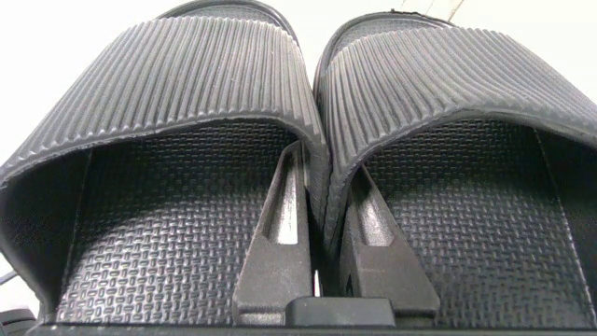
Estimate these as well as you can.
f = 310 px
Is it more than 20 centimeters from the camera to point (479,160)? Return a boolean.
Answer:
False
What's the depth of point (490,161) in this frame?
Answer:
About 134 millimeters.
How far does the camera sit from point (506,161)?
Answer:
About 131 millimeters.
